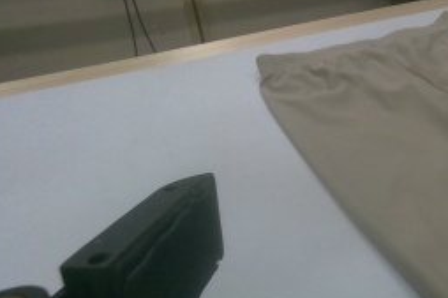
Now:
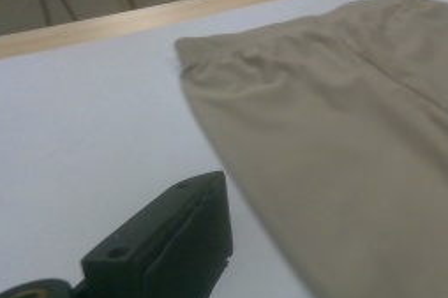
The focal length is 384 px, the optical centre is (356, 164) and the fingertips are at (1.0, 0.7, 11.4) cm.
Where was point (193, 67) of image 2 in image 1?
[270, 77]
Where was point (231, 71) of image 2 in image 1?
[301, 80]
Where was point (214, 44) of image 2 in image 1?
[287, 60]
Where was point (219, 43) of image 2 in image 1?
[292, 59]
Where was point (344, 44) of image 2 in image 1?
[396, 61]
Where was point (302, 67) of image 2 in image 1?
[360, 77]
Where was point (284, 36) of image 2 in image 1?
[345, 54]
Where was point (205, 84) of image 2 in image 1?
[280, 90]
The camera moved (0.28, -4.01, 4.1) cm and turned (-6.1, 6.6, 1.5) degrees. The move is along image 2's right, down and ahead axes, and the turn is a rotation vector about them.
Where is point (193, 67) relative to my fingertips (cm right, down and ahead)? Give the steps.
In image 1: (270, 77)
Lens distortion: small
Corrected for the turn = (270, 77) rotated by (6.1, -6.6, -1.5) degrees = (216, 32)
Disparity in y = 32 - 67 = -35 px
Pixels from centre = 32 - 164 = -132 px
Depth = (focal length * move down - pixels from centre * move ahead) / disparity = (384 * (-4.01) - (-132) * 4.1) / (-35) = (-1539.84 - (-541.2)) / (-35) = -998.64 / (-35) = 28.5 cm
Right of the camera = (x - centre x) * depth / focal length = (193 - 356) * 28.5 / 384 = -12.1 cm
Down from the camera = (y - centre y) * depth / focal length = (67 - 164) * 28.5 / 384 = -7.2 cm
Offset = (right, down, depth) - fingertips = (-12.1, -7.2, 28.5) - (1.0, 0.7, 11.4) = (-13.1, -7.9, 17.1) cm
If I closed now, would that point be between the fingertips? no
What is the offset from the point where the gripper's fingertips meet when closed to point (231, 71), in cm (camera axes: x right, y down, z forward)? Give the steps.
In image 1: (301, 80)
Lens distortion: small
Corrected for the turn = (301, 80) rotated by (6.1, -6.6, -1.5) degrees = (250, 35)
Disparity in y = 35 - 71 = -36 px
Pixels from centre = 35 - 164 = -129 px
Depth = (focal length * move down - pixels from centre * move ahead) / disparity = (384 * (-4.01) - (-129) * 4.1) / (-36) = (-1539.84 - (-528.9)) / (-36) = -1010.94 / (-36) = 28.1 cm
Right of the camera = (x - centre x) * depth / focal length = (231 - 356) * 28.1 / 384 = -9.1 cm
Down from the camera = (y - centre y) * depth / focal length = (71 - 164) * 28.1 / 384 = -6.8 cm
Offset = (right, down, depth) - fingertips = (-9.1, -6.8, 28.1) - (1.0, 0.7, 11.4) = (-10.1, -7.5, 16.7) cm
If I closed now, would that point be between the fingertips? no
